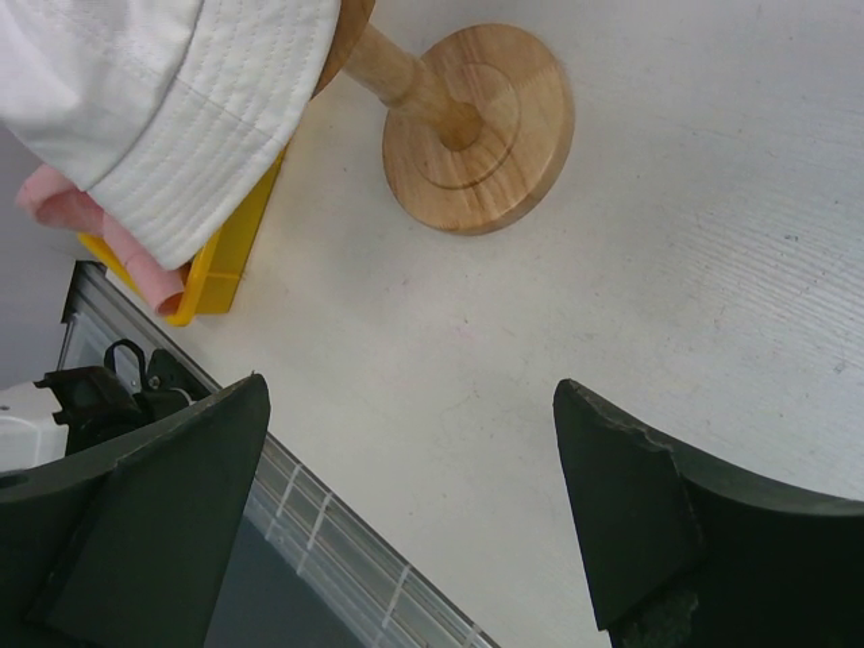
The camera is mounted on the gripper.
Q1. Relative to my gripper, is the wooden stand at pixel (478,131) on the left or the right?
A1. right

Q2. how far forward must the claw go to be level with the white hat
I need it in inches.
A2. around 4.8 inches

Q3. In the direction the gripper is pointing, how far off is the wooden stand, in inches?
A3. around 10.6 inches

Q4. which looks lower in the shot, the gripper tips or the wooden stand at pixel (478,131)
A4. the gripper tips

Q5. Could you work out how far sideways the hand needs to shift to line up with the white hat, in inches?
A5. left by 4.1 inches

